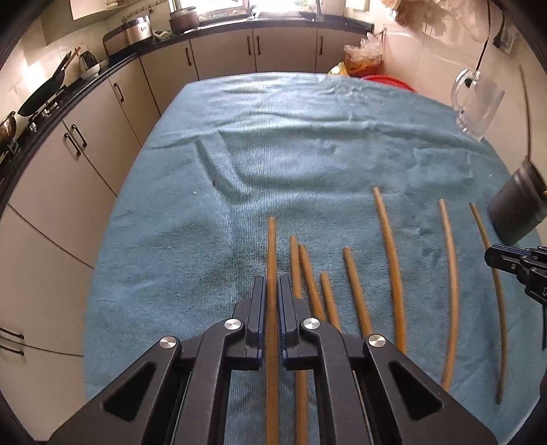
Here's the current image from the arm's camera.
The spot at pixel (407, 238) has a depth from the camera of 156 millimeters.
The spot at pixel (365, 301) lies at roughly 133 millimeters from the camera.
Looking at the spot at pixel (430, 301) and the spot at pixel (108, 232), the camera sits closer to the spot at pixel (430, 301).
The range from the camera to the spot at pixel (401, 147) is 218 millimeters.
